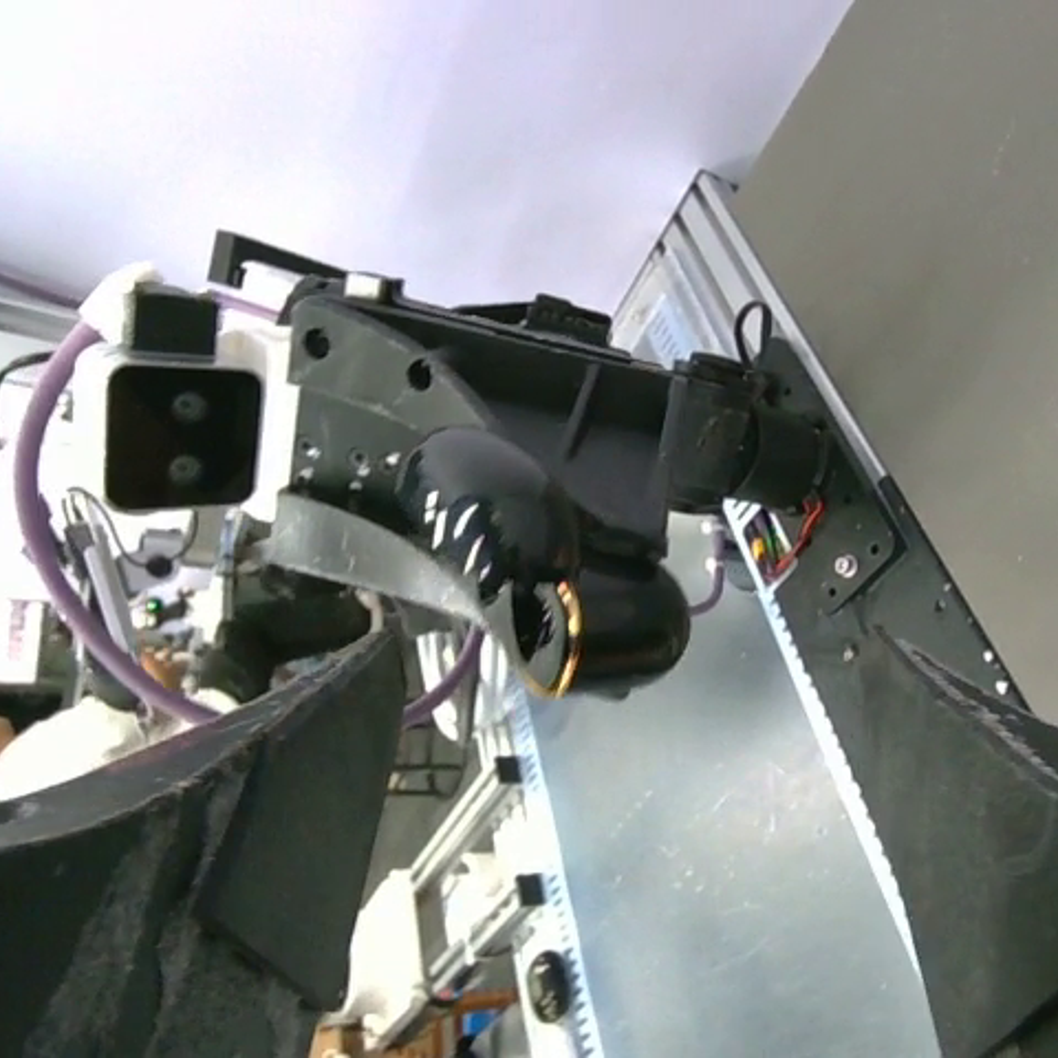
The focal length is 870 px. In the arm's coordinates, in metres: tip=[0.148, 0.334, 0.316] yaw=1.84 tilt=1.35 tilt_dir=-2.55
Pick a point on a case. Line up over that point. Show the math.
Case: at (611, 627)
Going straight down, the gripper lands at: (634, 653)
Offset right in the image ≈ 0.002 m
Offset up in the image ≈ 0.004 m
Image right, in the arm's axes = (cos(yaw), sin(yaw)) = (cos(1.84), sin(1.84)) = (-0.266, 0.964)
Image up, in the arm's axes = (-sin(yaw), cos(yaw)) = (-0.964, -0.266)
Move = offset right * image right + offset up * image up = 0.002 * (-0.266, 0.964) + 0.004 * (-0.964, -0.266) = (-0.004, 0.001) m
New position = tip + move = (0.148, 0.334) + (-0.004, 0.001) = (0.144, 0.335) m
Length of the move = sqrt((-0.004)^2 + 0.001^2) = 0.004 m
Lined up before the move (within 0.02 m)? 0.004 < 0.02, so yes
